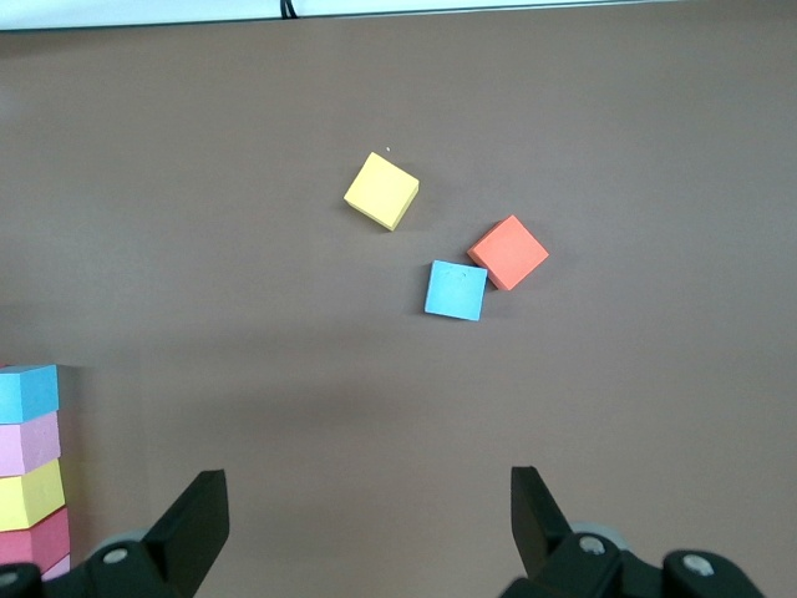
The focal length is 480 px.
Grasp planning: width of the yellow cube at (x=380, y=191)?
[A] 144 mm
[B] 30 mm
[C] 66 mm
C
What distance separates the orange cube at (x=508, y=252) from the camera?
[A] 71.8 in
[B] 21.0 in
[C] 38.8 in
B
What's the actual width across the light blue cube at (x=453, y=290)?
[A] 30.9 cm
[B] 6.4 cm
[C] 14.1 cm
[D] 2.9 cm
B
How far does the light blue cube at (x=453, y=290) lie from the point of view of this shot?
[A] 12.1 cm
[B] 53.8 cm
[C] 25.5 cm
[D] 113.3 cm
B
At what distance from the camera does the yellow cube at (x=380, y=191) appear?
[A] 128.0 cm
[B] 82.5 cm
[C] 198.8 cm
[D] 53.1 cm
D
